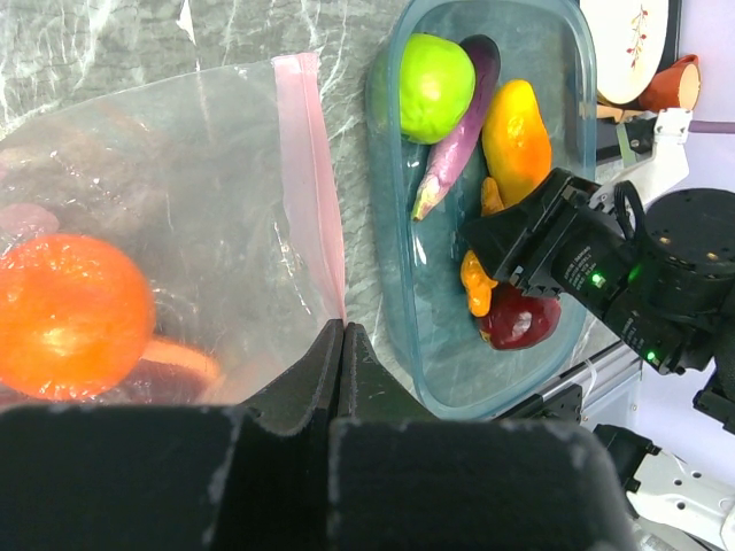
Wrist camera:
Looking through the camera, the spot at (x=603, y=150) is about 58 cm away.
Looking through the camera, the spot at (x=315, y=365) is about 10 cm away.
Looking through the camera, the bag at (x=195, y=172) is about 31 cm away.
Looking through the camera, the spot at (x=54, y=230) is about 27 cm away.
Looking through the camera, the spot at (x=461, y=16) is about 41 cm away.
Looking through the camera, the spot at (x=699, y=317) is about 25 cm away.
The distance between the lens and the spot at (x=253, y=276) is 35 cm.
